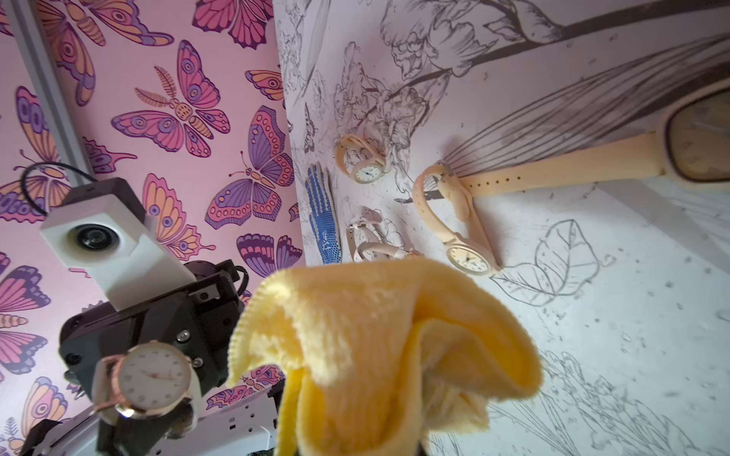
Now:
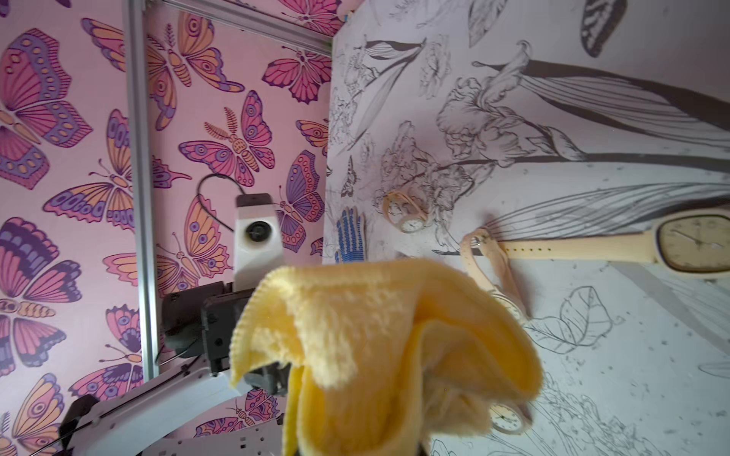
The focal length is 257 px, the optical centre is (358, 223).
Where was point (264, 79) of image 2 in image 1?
[195, 24]
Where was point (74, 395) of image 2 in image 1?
[74, 391]
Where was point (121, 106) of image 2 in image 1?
[25, 81]
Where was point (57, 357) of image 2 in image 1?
[45, 361]
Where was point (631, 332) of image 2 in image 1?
[624, 274]
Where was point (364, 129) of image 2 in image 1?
[312, 66]
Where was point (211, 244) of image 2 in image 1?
[178, 226]
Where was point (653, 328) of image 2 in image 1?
[654, 266]
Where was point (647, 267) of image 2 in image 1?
[650, 183]
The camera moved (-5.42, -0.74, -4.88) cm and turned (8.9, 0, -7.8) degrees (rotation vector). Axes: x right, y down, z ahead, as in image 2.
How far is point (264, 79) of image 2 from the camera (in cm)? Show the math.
Same point in image 1: (195, 24)
Lens distortion: small, but non-square pixels can throw off triangulation
Estimated depth ~ 62.7 cm
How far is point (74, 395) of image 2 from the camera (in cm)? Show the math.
Same point in image 1: (74, 391)
Lens distortion: small, but non-square pixels can throw off triangulation
Estimated depth ~ 56.6 cm
